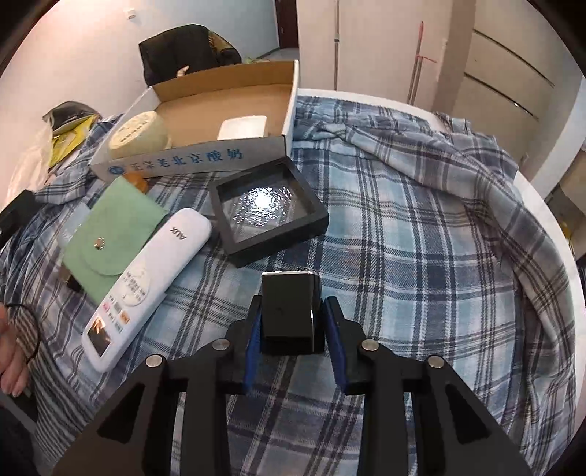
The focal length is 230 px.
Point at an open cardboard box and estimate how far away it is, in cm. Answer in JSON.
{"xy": [176, 163], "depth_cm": 17.9}
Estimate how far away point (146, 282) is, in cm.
12.5
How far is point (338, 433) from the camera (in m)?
0.090
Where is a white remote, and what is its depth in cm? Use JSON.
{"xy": [147, 289], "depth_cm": 12.2}
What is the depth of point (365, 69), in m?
1.066
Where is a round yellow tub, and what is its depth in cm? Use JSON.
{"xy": [137, 134], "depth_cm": 16.5}
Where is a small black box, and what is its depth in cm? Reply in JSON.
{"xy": [289, 311], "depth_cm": 9.7}
